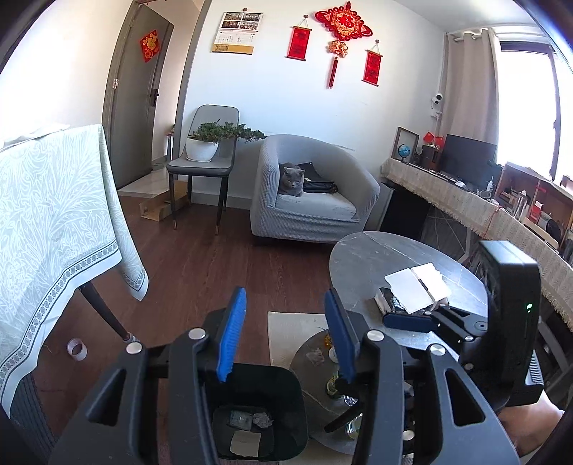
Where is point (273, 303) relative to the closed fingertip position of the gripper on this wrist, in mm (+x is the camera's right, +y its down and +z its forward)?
(-50, 266, 839)

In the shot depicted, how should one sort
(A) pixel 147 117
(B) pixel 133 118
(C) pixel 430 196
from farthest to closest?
(A) pixel 147 117 > (B) pixel 133 118 > (C) pixel 430 196

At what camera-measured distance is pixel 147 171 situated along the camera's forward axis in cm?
226.9

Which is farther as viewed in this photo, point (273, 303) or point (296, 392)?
point (273, 303)

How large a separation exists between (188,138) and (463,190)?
1686 mm

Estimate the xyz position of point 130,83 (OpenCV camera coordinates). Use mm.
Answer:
(-1552, -1548, 1377)

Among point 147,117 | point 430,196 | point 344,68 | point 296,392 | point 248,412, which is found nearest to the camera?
point 296,392

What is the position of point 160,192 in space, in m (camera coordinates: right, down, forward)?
(-1.178, -0.428, 1.834)

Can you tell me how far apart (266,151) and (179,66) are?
2426 millimetres

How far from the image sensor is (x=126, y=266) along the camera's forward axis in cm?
42.0

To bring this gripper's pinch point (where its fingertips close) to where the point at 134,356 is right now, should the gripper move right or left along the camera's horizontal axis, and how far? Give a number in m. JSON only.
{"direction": "left", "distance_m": 0.060}

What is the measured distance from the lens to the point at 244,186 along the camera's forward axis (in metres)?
1.725

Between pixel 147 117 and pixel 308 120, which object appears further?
pixel 147 117

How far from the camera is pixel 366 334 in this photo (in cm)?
8.1

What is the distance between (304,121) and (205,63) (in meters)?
0.930

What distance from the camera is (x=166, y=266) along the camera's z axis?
102.3 cm

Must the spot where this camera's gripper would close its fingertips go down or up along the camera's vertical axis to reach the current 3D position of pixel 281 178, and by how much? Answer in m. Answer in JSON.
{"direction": "up", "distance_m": 0.345}

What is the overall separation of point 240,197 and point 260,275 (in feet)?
2.826

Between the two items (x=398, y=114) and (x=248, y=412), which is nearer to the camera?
(x=248, y=412)

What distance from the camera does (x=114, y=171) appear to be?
65.71 inches

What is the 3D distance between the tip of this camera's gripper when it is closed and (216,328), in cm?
5.0

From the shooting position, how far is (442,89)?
1305 mm

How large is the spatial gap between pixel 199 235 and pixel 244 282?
507 millimetres

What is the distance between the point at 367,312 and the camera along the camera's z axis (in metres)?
0.286

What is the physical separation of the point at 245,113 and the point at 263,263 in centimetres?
112.4

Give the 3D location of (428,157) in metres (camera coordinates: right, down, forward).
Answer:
(1.268, -0.701, 1.547)

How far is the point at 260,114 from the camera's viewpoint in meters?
1.473
